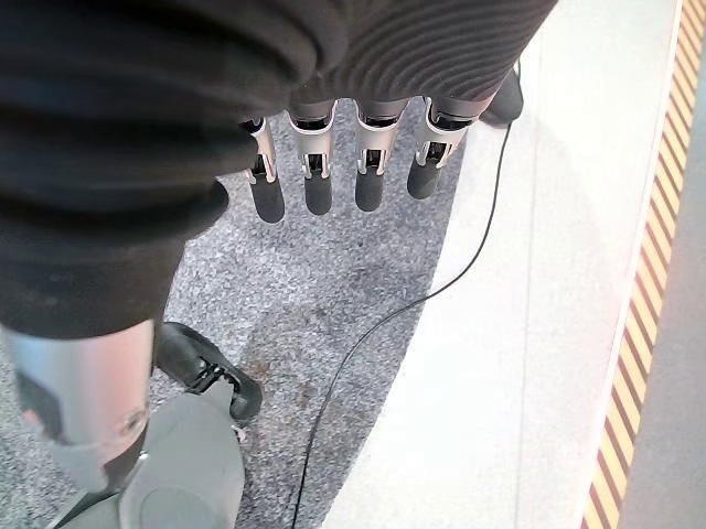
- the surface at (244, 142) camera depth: 69 millimetres
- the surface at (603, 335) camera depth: 721 millimetres
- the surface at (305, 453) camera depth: 553 millimetres
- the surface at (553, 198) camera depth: 745 millimetres
